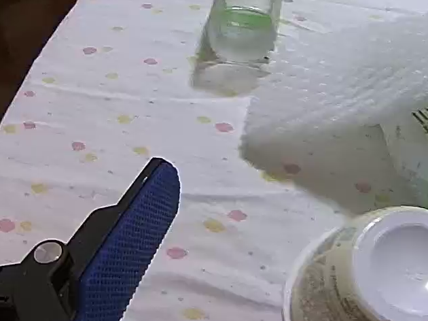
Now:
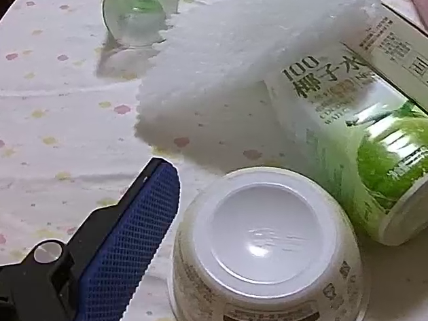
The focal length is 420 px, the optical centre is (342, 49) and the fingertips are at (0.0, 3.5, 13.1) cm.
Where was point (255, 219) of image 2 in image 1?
[408, 256]
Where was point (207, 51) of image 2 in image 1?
[328, 82]
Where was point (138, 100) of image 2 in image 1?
[245, 122]
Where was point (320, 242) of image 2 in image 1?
out of view
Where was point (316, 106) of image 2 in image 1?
out of view
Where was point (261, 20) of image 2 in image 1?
[390, 61]
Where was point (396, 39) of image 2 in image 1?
out of view
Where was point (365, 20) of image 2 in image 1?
out of view
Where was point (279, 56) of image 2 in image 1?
[417, 100]
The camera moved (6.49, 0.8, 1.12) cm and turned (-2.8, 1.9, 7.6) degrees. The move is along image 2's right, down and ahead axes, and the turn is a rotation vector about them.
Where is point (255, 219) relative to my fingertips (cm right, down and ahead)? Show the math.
Match in image 1: (408, 256)
Lens distortion: too large to triangulate
Depth ≈ 14.6 cm
Right of the camera ≈ -3.3 cm
Down from the camera ≈ 6.4 cm
From the fingertips = (right, down, depth) - fingertips = (-3.3, 6.4, 14.6) - (0.0, 3.5, 13.1) = (-3.3, 2.9, 1.5) cm
Would closing now pinch that exact spot? no
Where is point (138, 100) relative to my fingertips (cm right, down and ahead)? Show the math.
Match in image 1: (245, 122)
Lens distortion: too large to triangulate
Depth ≈ 23.0 cm
Right of the camera ≈ -12.3 cm
Down from the camera ≈ 3.1 cm
From the fingertips = (right, down, depth) - fingertips = (-12.3, 3.1, 23.0) - (0.0, 3.5, 13.1) = (-12.3, -0.4, 9.9) cm
Would closing now pinch that exact spot? no
